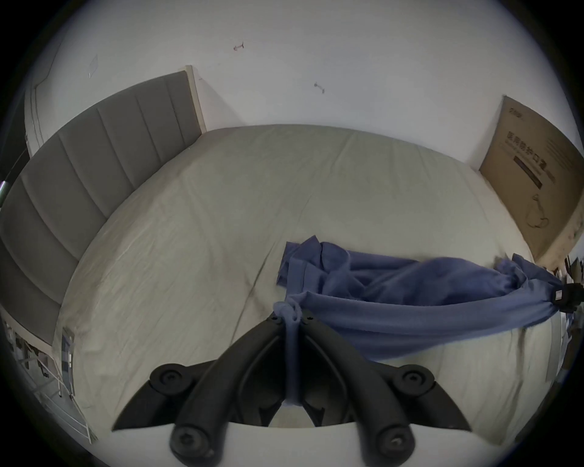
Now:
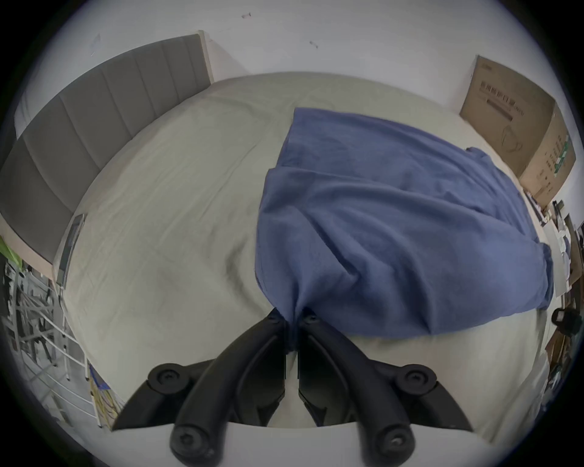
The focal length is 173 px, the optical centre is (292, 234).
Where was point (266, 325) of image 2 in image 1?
on the gripper
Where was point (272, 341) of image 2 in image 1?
on the gripper
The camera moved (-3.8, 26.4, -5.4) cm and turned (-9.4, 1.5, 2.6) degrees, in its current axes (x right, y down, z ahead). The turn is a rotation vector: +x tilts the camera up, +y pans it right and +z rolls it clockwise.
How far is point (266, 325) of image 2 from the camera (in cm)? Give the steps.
Match in image 1: it moves with the camera, so can't triangulate
Estimated depth ≈ 8.1 cm
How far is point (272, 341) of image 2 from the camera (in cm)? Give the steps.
Match in image 1: it moves with the camera, so can't triangulate
Estimated depth ≈ 7.1 cm
